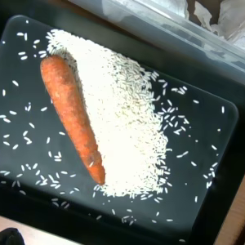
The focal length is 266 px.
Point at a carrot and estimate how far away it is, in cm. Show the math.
Location: (73, 118)
Edges: (49, 55), (104, 183)
Size in the image = sqrt((104 - 49)^2 + (183 - 55)^2) = 139 px
Actual size ≈ 13.1 cm
Depth = focal length * actual size / size in the image = 266 * 13.1 / 139 = 25.1 cm
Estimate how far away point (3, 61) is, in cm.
25.7
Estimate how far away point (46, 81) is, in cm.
23.9
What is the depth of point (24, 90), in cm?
26.1
